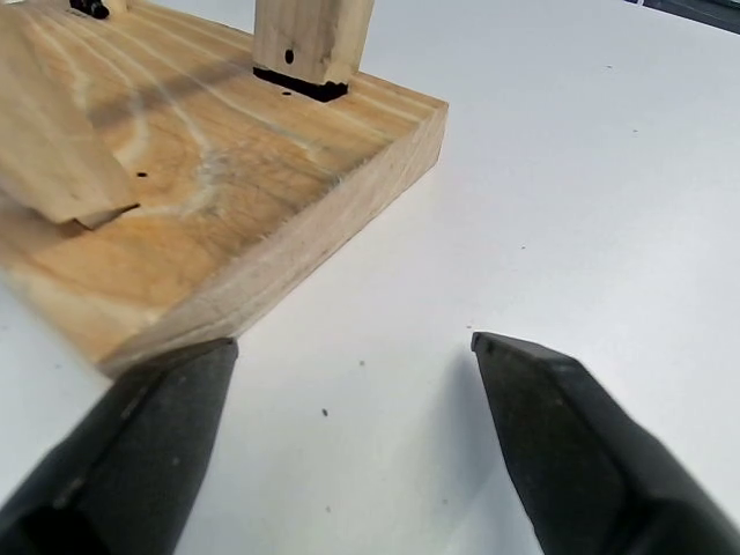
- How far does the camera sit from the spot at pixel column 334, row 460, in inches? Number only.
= 3.5
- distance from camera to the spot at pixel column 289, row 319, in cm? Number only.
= 11.4
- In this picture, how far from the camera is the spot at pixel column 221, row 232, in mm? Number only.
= 96
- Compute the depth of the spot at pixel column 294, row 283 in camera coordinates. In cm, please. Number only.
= 11.9
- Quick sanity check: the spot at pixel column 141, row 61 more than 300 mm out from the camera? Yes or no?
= No
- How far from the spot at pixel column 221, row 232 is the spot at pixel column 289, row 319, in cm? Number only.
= 3.4
